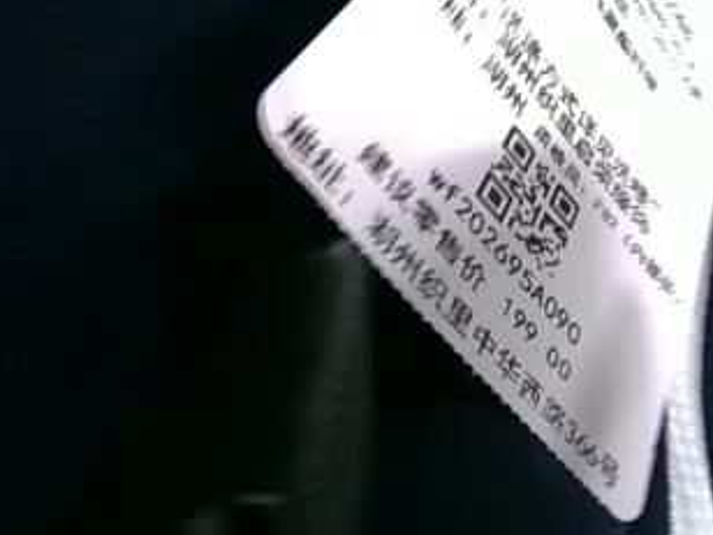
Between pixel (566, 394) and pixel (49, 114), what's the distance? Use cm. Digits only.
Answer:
6.0
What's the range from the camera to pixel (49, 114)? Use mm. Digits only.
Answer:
79
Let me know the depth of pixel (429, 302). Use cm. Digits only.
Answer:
9.0
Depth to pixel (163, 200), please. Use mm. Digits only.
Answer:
80
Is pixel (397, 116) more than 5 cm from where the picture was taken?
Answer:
Yes
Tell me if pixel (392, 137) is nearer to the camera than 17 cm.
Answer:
Yes
